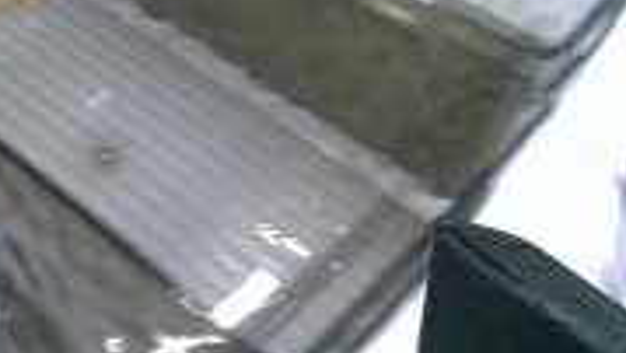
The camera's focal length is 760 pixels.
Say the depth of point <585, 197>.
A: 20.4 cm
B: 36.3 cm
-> B
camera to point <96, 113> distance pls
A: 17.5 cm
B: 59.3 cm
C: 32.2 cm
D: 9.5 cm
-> C
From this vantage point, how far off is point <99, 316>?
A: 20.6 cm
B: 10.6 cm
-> A
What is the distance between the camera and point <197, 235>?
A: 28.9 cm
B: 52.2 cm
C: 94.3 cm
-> A
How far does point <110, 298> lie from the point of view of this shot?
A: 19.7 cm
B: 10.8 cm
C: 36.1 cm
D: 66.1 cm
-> A
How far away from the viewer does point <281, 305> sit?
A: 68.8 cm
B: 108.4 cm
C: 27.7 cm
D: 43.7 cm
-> C
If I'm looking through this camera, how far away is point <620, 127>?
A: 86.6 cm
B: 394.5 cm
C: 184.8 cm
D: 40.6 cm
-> D
